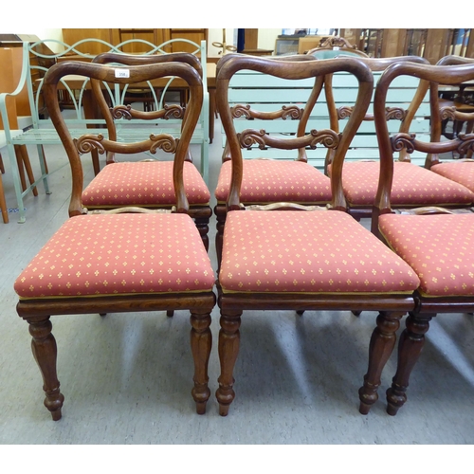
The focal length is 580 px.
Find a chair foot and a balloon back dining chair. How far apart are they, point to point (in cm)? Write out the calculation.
Chair foot: at (378, 357), depth ≈ 145.1 cm
Balloon back dining chair: at (301, 235), depth ≈ 145.0 cm
Gap in the image plane ≈ 35.9 cm
Depth gap = 145.1 - 145.0 = 0.1 cm
Total distance = √(gap in the image plane² + depth gap²) = √(35.9² + 0.1²) = 35.9 cm
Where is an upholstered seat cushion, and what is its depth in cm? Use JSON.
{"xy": [118, 257], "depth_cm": 134.9}
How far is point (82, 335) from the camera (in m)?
1.814
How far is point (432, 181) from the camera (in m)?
1.908
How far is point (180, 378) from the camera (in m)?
1.628
